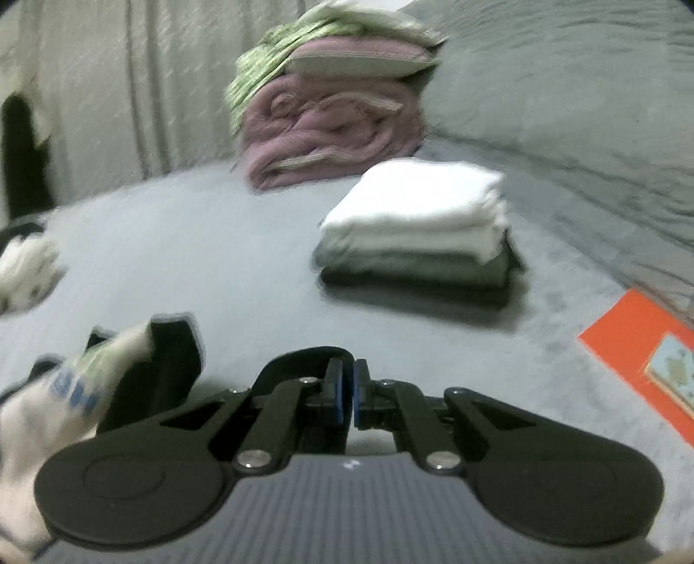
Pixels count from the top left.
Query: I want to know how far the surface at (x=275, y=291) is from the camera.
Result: 37.1 centimeters
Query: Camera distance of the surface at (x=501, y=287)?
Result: 27.7 centimeters
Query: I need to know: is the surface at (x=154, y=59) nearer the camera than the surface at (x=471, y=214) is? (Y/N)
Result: N
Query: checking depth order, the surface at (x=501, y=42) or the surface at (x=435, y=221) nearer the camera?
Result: The surface at (x=435, y=221)
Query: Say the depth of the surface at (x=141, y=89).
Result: 148.8 centimeters
